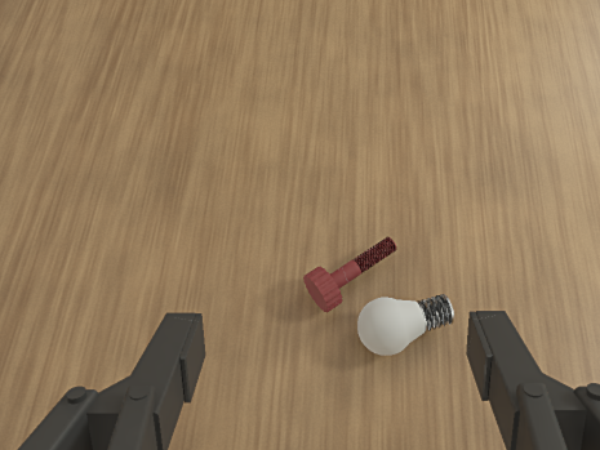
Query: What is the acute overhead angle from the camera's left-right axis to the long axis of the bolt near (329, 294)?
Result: 35°.
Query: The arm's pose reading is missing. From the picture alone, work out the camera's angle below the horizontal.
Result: 63°.
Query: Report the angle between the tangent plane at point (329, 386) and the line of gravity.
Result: 90°.
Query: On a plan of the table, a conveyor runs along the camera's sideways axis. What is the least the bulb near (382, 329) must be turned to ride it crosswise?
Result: 72°.
